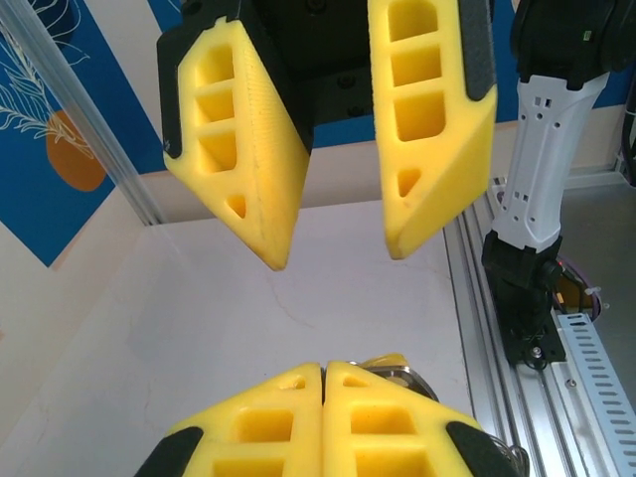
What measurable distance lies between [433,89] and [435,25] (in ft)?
0.056

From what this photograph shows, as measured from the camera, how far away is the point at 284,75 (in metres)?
0.131

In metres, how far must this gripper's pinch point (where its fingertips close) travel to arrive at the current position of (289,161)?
0.066

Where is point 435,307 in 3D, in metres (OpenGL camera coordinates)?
(0.182, -0.108, -0.606)

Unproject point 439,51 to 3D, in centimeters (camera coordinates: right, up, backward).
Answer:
(2.6, 4.0, -8.3)

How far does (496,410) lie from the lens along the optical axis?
48.1cm

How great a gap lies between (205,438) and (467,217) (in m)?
0.740

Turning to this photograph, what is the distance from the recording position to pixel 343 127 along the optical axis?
2.495 ft

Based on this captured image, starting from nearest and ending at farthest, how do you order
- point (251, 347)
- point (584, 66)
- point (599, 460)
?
point (584, 66), point (599, 460), point (251, 347)

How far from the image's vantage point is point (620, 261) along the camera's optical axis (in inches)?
23.17

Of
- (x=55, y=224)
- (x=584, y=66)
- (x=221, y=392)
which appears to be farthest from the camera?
(x=55, y=224)

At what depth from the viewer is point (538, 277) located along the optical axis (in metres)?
0.468

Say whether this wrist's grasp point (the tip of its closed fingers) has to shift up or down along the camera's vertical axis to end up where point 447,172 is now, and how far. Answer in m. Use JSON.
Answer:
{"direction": "up", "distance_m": 0.049}

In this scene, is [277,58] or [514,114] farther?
[514,114]

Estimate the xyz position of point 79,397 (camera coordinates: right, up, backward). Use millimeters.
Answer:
(-394, -262, -636)

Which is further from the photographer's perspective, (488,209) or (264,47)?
(488,209)

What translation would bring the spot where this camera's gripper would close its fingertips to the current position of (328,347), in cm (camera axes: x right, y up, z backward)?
(1.3, -13.2, -50.4)

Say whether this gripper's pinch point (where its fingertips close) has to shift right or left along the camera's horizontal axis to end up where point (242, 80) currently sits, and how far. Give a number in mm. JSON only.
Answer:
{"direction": "left", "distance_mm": 20}

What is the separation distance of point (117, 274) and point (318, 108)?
838 millimetres

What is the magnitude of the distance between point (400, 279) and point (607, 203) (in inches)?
15.43

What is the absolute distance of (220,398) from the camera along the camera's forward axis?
57.7 cm

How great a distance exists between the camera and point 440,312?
597mm

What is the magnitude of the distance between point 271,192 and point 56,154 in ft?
2.693

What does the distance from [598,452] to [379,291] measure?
0.341 metres

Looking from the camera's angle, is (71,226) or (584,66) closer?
(584,66)

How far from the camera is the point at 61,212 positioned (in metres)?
0.742

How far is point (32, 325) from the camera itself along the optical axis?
2.177 feet
